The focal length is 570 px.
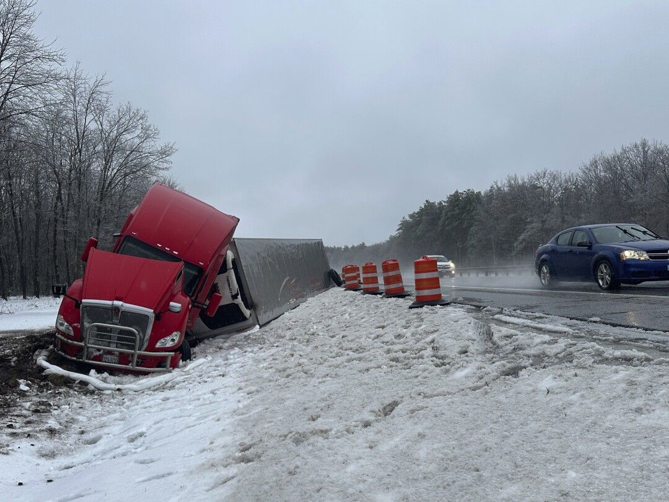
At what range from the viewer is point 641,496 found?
8.78 feet

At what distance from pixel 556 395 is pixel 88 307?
672 centimetres

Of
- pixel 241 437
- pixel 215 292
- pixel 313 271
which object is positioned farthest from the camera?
pixel 313 271

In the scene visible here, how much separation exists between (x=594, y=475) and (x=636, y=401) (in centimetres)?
100

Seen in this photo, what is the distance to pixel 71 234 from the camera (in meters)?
41.8

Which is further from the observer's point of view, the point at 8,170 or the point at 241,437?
the point at 8,170

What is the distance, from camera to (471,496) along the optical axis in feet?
9.91

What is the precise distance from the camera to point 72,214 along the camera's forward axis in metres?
40.4

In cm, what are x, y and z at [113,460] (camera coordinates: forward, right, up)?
(499, -195, -185)

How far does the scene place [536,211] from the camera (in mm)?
68298

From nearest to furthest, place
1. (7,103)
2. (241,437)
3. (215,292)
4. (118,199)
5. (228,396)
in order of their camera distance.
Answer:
(241,437) → (228,396) → (215,292) → (7,103) → (118,199)

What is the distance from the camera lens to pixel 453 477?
329 centimetres

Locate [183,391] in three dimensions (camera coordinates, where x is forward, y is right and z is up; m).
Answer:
(7.53, -2.02, -1.87)

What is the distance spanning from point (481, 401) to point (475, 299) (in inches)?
378

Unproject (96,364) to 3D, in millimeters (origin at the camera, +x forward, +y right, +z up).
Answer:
(8265, -3486, -1663)

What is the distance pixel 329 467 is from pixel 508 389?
1.67 meters

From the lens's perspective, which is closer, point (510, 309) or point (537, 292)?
point (510, 309)

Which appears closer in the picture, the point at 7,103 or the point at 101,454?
the point at 101,454

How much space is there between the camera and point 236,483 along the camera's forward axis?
3.88m

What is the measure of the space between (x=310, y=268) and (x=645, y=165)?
158ft

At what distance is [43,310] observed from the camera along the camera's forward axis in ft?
85.5

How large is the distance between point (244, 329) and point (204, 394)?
200 inches

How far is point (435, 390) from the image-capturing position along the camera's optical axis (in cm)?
494
